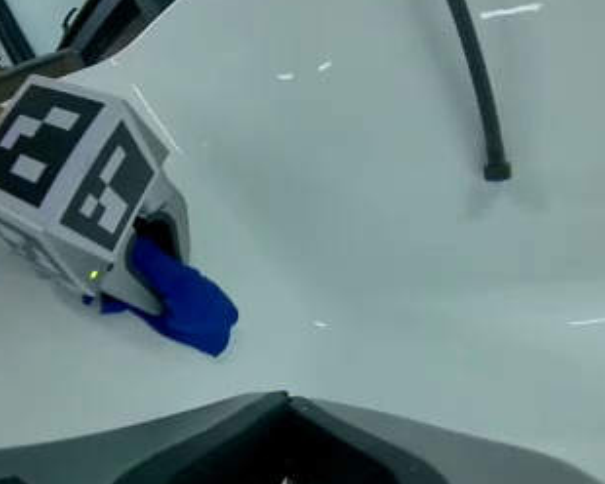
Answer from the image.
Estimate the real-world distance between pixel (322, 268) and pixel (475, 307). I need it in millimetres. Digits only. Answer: 182
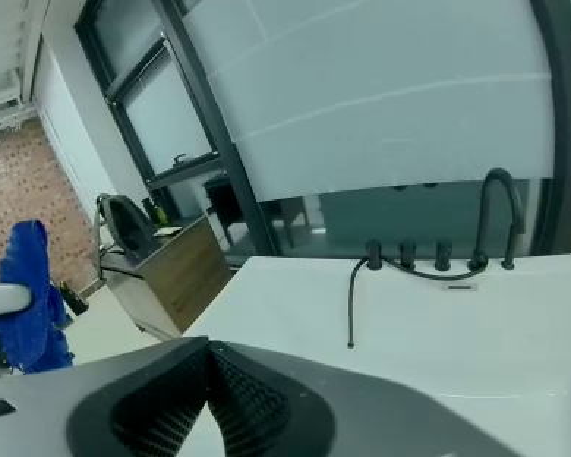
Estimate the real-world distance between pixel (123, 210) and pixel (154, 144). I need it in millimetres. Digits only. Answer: 776
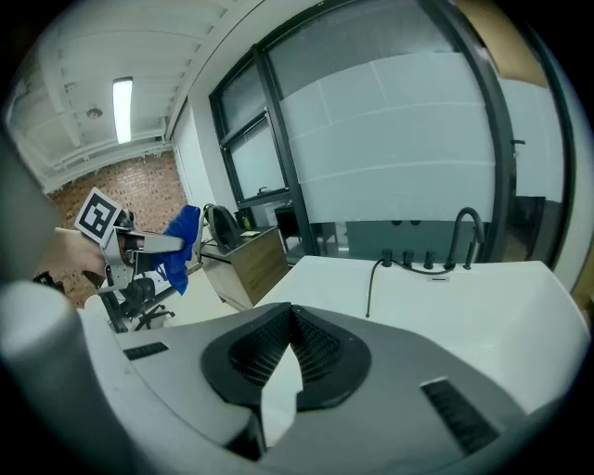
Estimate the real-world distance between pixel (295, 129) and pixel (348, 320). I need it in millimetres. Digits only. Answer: 1343
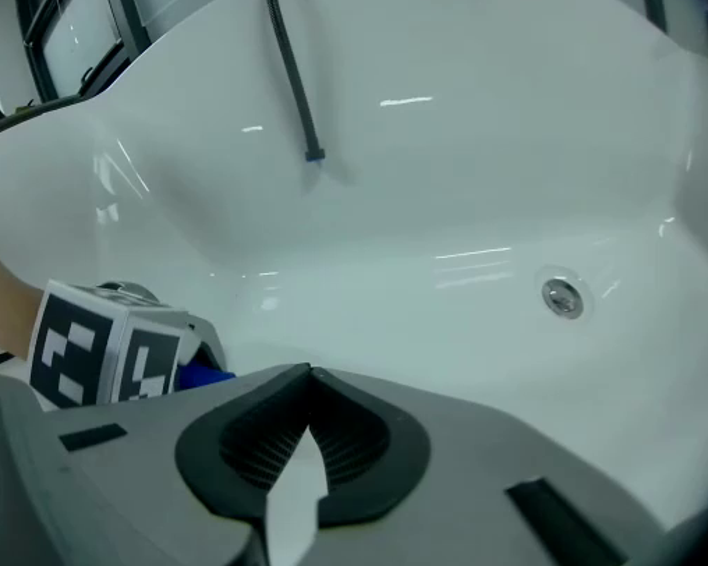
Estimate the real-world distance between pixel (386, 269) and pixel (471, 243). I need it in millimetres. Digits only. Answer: 138
